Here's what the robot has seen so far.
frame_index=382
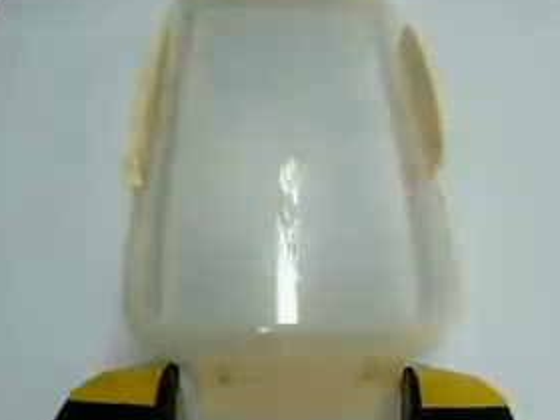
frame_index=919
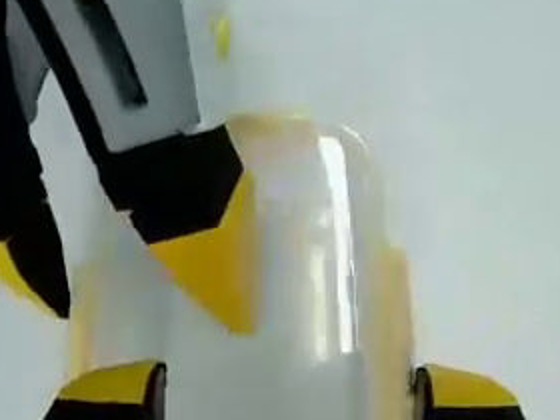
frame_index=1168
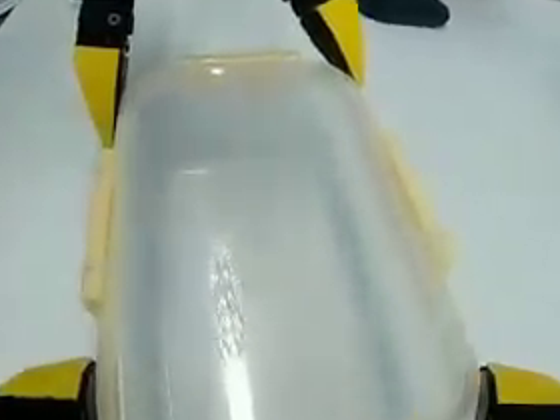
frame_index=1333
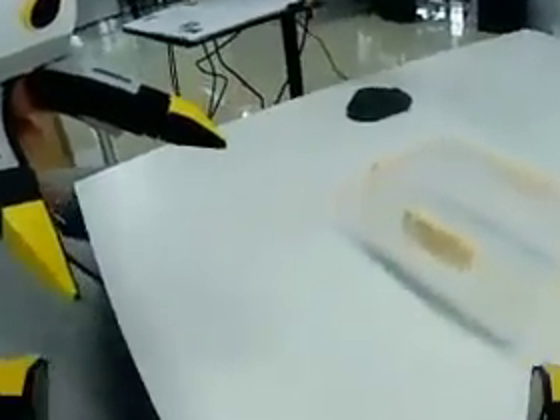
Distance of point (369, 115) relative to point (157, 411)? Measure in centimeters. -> 46.5
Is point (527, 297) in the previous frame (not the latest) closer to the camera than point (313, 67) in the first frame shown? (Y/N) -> N
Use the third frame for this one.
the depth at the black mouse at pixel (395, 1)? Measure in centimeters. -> 37.5
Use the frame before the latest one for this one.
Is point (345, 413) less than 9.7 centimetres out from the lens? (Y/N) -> N
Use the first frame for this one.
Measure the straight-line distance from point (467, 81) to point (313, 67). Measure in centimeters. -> 7.6
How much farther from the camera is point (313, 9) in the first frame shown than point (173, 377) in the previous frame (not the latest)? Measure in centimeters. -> 4.4
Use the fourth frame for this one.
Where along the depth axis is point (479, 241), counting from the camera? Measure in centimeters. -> 34.9
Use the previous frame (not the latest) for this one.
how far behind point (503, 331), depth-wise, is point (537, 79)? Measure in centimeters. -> 15.8
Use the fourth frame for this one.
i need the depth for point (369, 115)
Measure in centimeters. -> 57.2
